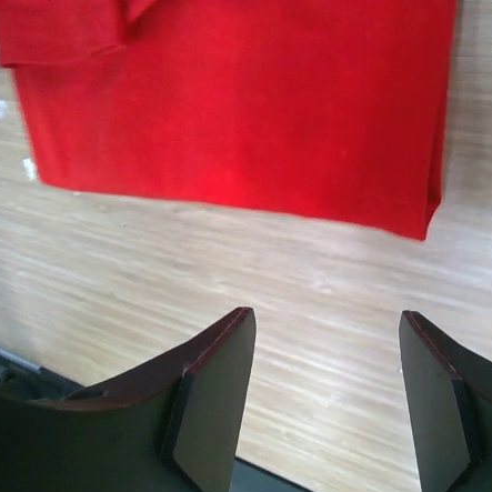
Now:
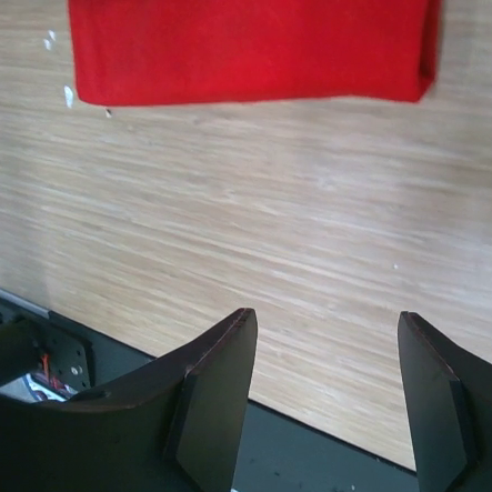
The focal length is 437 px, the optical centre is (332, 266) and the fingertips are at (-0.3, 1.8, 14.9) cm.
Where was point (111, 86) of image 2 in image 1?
[73, 171]
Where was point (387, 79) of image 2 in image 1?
[386, 213]
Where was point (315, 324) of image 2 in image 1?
[319, 411]
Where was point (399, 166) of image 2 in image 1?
[402, 278]
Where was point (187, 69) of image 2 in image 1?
[158, 170]
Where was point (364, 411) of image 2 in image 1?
[375, 490]
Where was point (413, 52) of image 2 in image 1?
[417, 188]
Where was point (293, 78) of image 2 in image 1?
[280, 198]
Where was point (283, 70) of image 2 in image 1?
[269, 190]
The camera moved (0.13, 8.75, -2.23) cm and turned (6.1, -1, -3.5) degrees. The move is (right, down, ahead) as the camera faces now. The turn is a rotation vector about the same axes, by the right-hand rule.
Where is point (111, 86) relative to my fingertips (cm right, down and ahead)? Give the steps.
Same point in image 1: (73, 171)
Lens distortion: small
With the camera's turn undone = (73, 171) rotated by (-6.1, 1, 3.5) degrees = (93, 205)
Shift in y = 205 − 86 = 119 px
Pixels from centre = 205 − 266 = -61 px
Depth = (focal length × move down − pixels from centre × move ahead) ÷ shift = (437 × 8.75 − (-61) × (-2.23)) ÷ 119 = (3823.75 − 136.03) ÷ 119 = 3687.72 ÷ 119 = 31.0 cm
Right of the camera ≈ -16.0 cm
Down from the camera ≈ -12.9 cm
Offset = (right, down, depth) − fingertips = (-16.0, -12.9, 31.0) − (-0.3, 1.8, 14.9) = (-15.7, -14.7, 16.1) cm
Between the fingers? no
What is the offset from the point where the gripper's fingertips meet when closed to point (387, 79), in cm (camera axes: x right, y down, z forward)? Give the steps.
Same point in image 1: (386, 213)
Lens distortion: small
With the camera's turn undone = (386, 213) rotated by (-6.1, 1, 3.5) degrees = (395, 263)
Shift in y = 263 − 79 = 184 px
Pixels from centre = 263 − 266 = -3 px
Depth = (focal length × move down − pixels from centre × move ahead) ÷ shift = (437 × 8.75 − (-3) × (-2.23)) ÷ 184 = (3823.75 − 6.69) ÷ 184 = 3817.06 ÷ 184 = 20.7 cm
Right of the camera = (x − centre x) × depth ÷ focal length = (387 − 332) × 20.7 ÷ 437 = 2.6 cm
Down from the camera = (y − centre y) × depth ÷ focal length = (79 − 266) × 20.7 ÷ 437 = -8.9 cm
Offset = (right, down, depth) − fingertips = (2.6, -8.9, 20.7) − (-0.3, 1.8, 14.9) = (2.9, -10.7, 5.8) cm
Between the fingers? no
